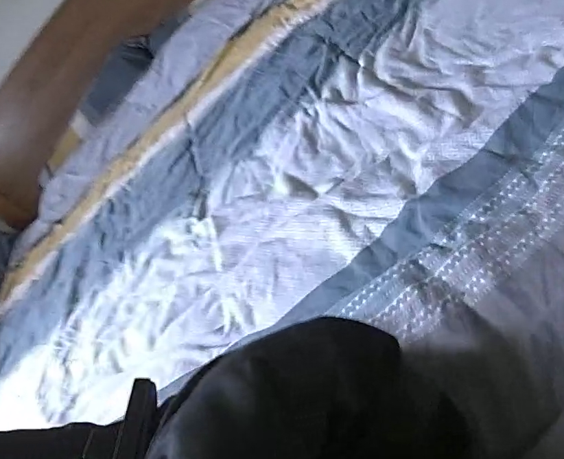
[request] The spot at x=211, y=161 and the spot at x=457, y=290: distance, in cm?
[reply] 52.0 centimeters
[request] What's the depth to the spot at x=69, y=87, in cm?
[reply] 140.6 centimeters
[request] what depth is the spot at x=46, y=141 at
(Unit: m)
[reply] 1.488 meters
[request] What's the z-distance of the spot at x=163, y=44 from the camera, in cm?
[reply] 130.9 centimeters
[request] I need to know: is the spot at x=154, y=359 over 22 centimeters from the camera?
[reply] Yes
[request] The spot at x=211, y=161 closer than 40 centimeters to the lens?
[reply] No
